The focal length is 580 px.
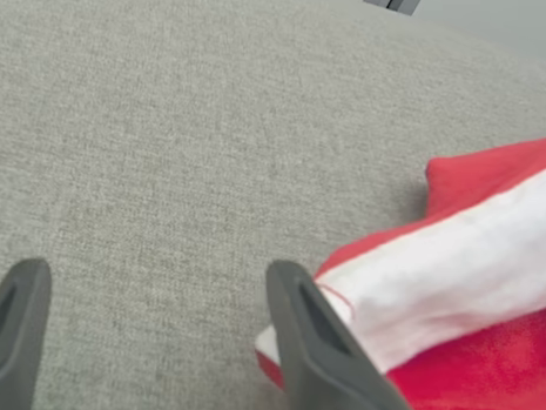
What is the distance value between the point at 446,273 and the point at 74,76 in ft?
0.47

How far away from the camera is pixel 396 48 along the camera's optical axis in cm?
32.2

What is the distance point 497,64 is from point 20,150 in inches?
11.24

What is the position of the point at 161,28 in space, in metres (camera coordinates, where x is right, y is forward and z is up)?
(-0.049, 0.250, 0.077)

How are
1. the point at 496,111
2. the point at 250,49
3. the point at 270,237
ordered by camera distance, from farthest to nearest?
the point at 496,111, the point at 250,49, the point at 270,237

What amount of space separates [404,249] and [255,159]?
8.4 cm

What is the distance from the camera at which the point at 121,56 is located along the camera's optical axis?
0.731 feet

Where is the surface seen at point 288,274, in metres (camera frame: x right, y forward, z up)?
(0.003, 0.101, -0.012)

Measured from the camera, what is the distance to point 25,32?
21.4 cm

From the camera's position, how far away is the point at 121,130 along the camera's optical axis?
189 millimetres

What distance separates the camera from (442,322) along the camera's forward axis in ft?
0.44

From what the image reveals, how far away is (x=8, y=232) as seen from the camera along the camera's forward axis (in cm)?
14.6

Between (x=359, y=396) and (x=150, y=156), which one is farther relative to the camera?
(x=150, y=156)

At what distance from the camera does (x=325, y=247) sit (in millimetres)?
183

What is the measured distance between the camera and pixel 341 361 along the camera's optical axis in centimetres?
8.2

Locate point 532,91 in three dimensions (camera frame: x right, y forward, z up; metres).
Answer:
(0.140, 0.340, 0.061)

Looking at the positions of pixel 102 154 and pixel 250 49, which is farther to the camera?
pixel 250 49

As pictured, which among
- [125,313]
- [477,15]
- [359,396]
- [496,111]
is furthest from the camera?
[477,15]

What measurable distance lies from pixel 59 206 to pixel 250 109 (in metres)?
0.09

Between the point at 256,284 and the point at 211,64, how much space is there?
11.5 centimetres

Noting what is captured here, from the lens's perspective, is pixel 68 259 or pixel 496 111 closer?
pixel 68 259

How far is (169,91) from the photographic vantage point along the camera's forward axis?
216 mm

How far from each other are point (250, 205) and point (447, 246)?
7.0 centimetres
